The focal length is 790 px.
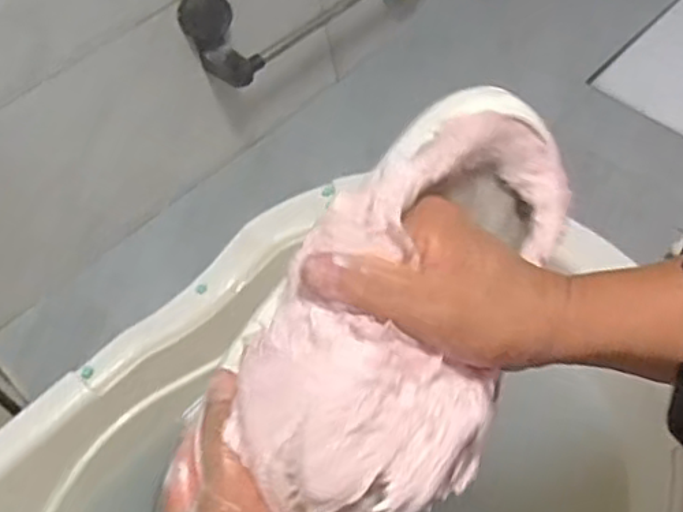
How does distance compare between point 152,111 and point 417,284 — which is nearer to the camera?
point 417,284

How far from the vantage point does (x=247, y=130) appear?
3.677ft

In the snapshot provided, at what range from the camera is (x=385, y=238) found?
1.094 ft

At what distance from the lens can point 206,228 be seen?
1.12m

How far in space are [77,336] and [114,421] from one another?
28.7 centimetres

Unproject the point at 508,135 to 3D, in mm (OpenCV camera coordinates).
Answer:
(87, -62, 401)

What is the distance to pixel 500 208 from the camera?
16.96 inches

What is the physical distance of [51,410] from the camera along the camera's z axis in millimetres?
726

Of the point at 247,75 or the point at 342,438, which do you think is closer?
the point at 342,438

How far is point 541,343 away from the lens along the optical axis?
13.38 inches

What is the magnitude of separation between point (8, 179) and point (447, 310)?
30.01 inches

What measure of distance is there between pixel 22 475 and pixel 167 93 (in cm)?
50.9

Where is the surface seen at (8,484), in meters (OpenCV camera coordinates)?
(-0.275, 0.190, 0.726)

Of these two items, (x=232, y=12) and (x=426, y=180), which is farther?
(x=232, y=12)

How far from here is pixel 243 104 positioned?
1.10m

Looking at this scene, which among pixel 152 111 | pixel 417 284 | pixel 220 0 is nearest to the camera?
pixel 417 284

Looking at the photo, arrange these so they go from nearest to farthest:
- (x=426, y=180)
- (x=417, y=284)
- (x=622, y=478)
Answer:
(x=417, y=284)
(x=426, y=180)
(x=622, y=478)

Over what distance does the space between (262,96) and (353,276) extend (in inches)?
32.46

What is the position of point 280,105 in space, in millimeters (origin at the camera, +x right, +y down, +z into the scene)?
(-83, -212, 1127)

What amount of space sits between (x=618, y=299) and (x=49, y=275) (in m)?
0.80

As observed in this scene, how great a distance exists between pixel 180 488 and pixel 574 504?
1.438 feet

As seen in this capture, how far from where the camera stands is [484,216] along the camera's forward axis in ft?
1.41

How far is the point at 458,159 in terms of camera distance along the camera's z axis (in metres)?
0.37
